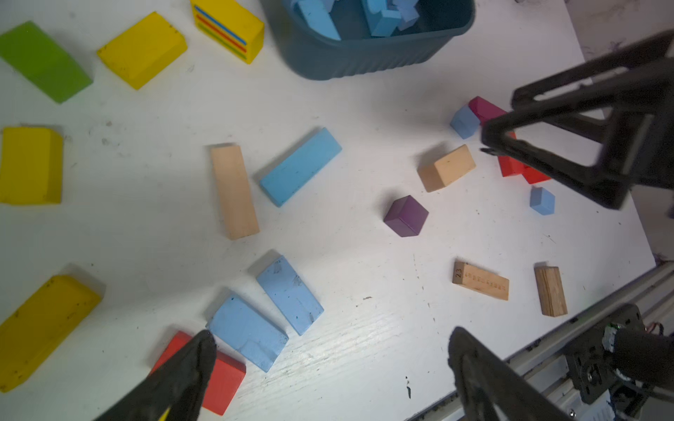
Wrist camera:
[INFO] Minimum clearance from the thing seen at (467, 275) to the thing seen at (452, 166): 8 centimetres
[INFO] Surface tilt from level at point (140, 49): 0°
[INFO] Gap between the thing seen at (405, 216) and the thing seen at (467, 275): 8 centimetres
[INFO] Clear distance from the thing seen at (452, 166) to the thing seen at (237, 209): 20 centimetres
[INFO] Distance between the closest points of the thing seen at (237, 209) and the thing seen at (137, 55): 7 centimetres
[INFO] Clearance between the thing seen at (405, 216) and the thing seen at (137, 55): 24 centimetres
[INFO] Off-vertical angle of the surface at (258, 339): 89°
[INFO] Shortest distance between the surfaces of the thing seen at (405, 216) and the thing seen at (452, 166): 4 centimetres
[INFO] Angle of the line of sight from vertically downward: 23°
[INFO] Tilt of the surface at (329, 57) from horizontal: 80°
